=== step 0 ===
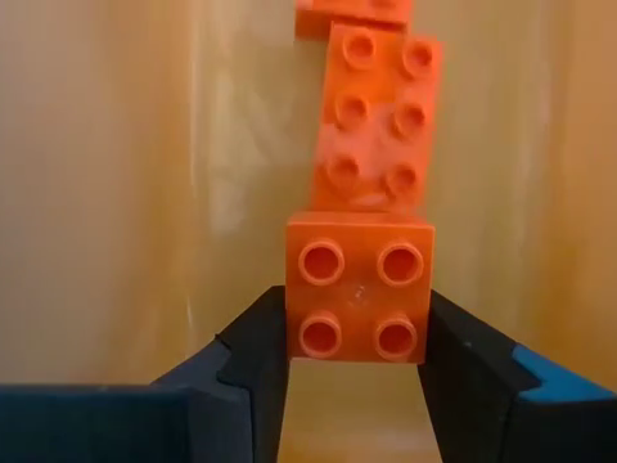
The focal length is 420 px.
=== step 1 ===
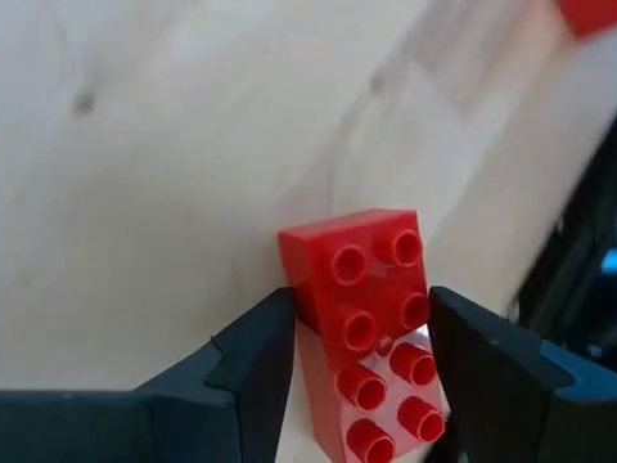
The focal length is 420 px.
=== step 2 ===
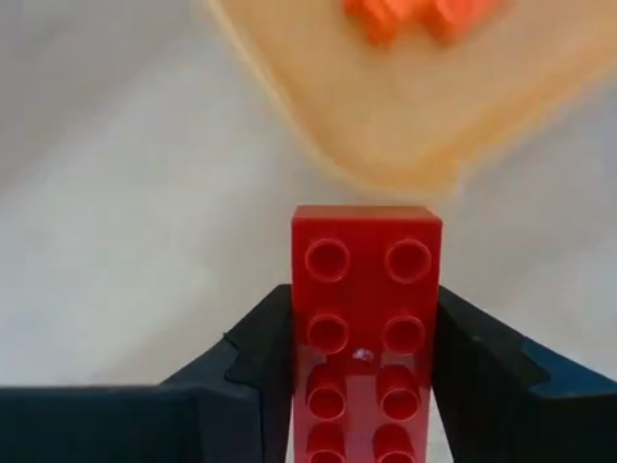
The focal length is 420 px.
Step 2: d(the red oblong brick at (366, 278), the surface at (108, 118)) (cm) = 15.7
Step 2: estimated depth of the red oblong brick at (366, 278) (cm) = 8.6
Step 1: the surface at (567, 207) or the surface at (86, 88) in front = surface at (86, 88)
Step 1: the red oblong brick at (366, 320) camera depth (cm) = 9.8
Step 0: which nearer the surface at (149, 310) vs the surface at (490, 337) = surface at (490, 337)
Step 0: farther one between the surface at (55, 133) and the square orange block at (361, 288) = surface at (55, 133)
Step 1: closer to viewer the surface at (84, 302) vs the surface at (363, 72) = surface at (84, 302)
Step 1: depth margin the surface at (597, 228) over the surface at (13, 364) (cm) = 6.2
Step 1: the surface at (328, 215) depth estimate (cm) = 12.6
